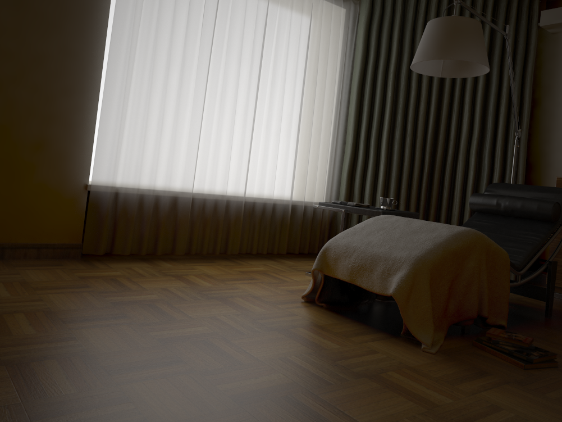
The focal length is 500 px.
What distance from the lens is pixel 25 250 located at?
3.01 metres

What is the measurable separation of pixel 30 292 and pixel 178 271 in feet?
3.16

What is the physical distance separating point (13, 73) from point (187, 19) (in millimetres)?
1163

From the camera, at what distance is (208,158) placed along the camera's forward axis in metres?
3.59

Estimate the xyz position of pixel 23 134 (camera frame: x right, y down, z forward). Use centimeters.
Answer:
(-153, -45, 291)

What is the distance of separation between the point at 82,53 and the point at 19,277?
141 cm

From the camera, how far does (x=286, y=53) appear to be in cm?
390

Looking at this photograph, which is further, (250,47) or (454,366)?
(250,47)

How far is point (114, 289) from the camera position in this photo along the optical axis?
8.42 ft

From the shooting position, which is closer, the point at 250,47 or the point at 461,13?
the point at 250,47

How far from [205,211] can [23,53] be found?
5.09 ft

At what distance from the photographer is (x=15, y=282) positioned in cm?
249

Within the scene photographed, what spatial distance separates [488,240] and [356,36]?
2516 mm

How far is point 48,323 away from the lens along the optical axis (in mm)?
1958

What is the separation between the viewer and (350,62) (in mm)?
4341

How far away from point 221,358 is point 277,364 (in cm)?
20

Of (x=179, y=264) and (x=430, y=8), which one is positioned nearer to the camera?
(x=179, y=264)

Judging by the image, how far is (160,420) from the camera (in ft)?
4.40

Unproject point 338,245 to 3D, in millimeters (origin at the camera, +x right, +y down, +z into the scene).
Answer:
(300, 178, 2598)

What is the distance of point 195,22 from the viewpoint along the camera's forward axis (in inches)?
134

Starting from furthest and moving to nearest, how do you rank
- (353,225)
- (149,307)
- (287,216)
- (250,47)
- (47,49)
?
1. (353,225)
2. (287,216)
3. (250,47)
4. (47,49)
5. (149,307)

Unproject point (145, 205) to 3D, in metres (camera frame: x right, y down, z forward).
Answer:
(-0.91, -0.04, 3.35)

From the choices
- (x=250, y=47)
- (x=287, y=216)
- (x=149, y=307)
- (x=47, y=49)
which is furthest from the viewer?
(x=287, y=216)
